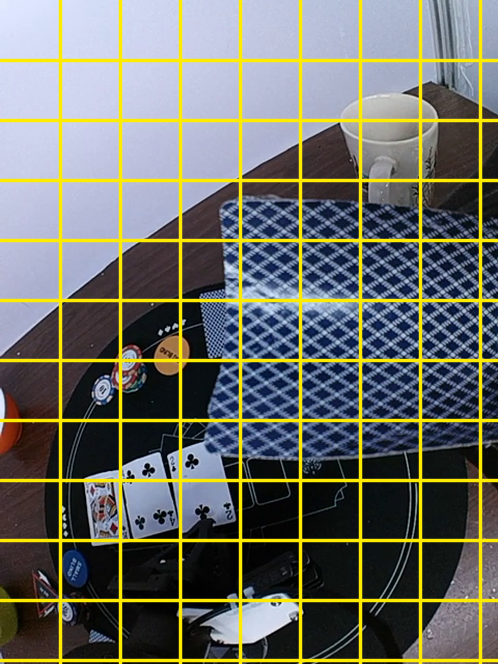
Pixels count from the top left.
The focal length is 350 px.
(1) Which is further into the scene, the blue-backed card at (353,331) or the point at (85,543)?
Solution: the point at (85,543)
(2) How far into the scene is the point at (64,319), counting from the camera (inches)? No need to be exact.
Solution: approx. 21 in
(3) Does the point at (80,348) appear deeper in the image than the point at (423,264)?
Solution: yep
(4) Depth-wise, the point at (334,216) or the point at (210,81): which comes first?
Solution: the point at (334,216)
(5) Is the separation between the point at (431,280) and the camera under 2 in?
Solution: nope
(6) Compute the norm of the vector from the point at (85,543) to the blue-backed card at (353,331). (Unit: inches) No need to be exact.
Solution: approx. 17 in
